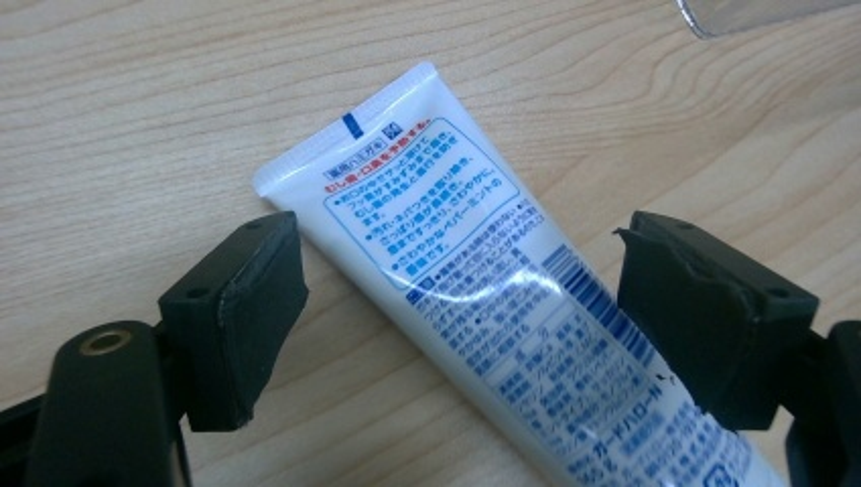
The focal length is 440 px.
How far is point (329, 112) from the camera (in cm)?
13.0
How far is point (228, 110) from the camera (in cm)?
12.5
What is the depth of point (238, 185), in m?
0.121
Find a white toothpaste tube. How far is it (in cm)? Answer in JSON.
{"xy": [488, 305], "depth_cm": 9.7}
